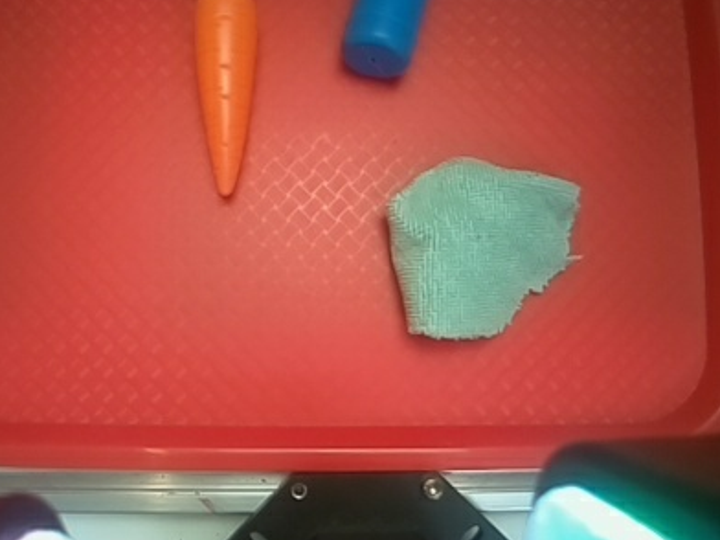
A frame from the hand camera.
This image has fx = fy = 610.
Is the spot at pixel x=676, y=74 at a shallower depth than the red tray at x=125, y=368? (yes/no)
=> No.
I want to know how far the crumpled light blue cloth at x=476, y=245 is from the red tray at x=125, y=368. Don't use digits.
=> Seven inches.
What's the depth to the crumpled light blue cloth at x=476, y=245? Don't use digits.
=> Twelve inches.
